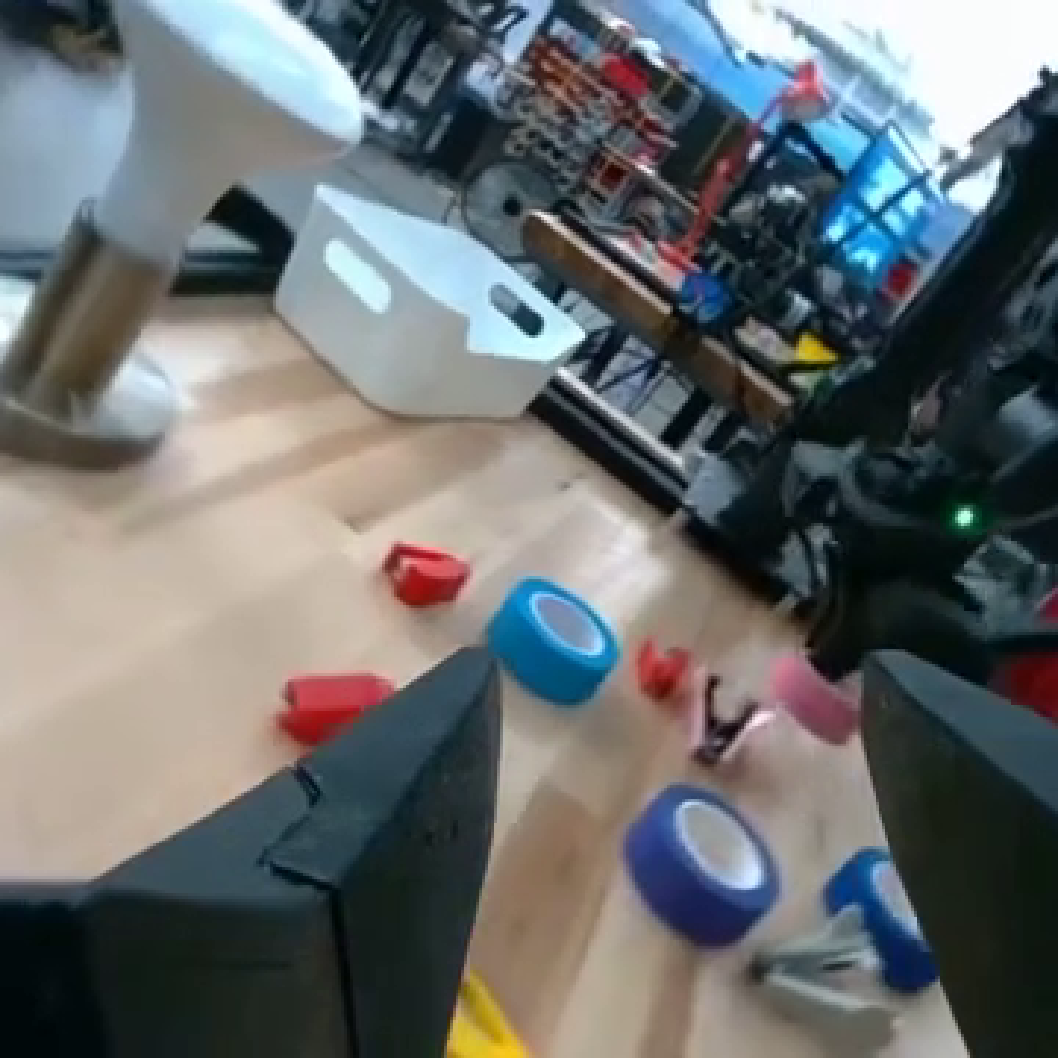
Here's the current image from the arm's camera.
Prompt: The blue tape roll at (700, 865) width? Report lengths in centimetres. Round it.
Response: 6 centimeters

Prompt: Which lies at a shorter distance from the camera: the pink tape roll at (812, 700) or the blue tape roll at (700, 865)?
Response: The blue tape roll

